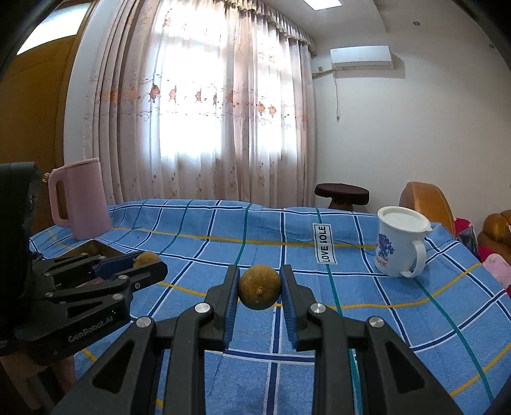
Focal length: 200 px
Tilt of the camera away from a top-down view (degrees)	74 deg
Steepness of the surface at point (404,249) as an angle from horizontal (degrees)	80 deg
